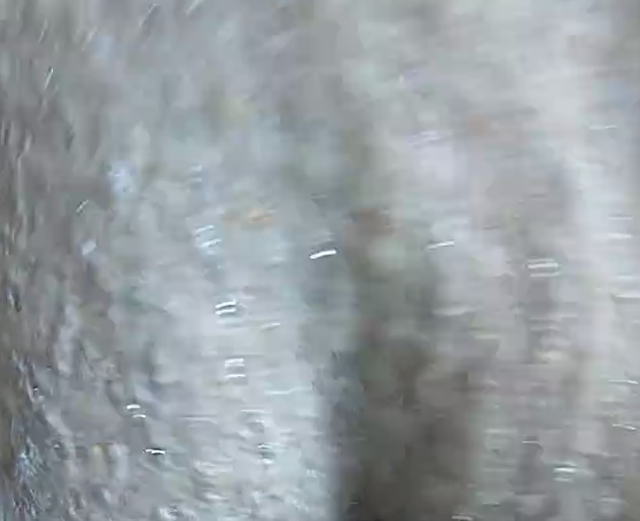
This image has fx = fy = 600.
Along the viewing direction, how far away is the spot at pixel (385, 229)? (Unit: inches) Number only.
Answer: 4.4
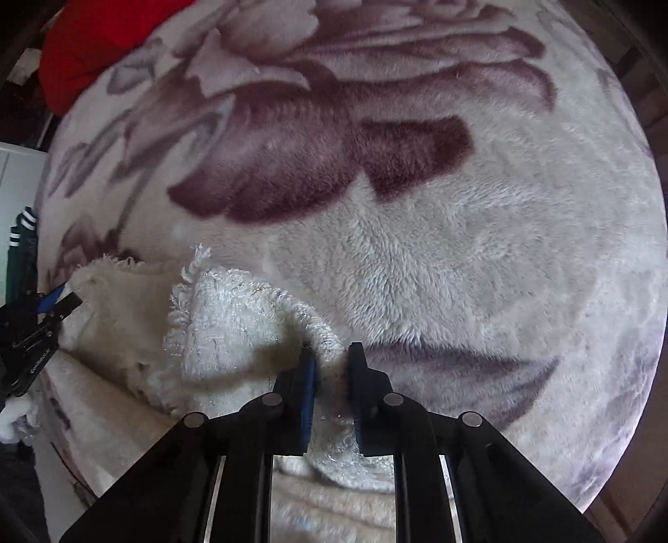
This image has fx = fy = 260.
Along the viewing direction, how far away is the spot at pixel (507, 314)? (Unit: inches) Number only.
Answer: 3.4
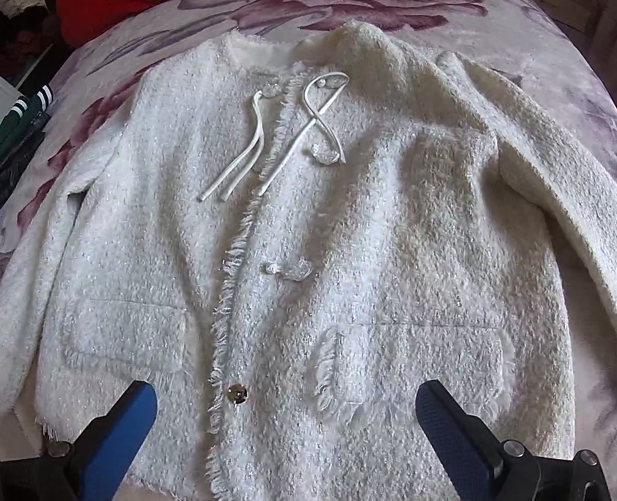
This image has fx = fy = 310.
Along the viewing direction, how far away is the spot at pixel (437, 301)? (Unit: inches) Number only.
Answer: 8.3
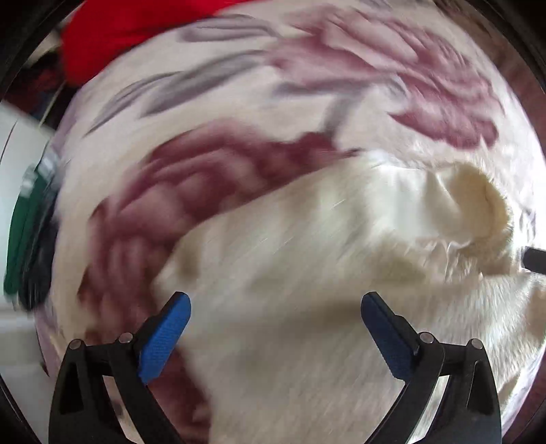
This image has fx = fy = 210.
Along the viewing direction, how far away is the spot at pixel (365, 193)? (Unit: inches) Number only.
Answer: 5.9
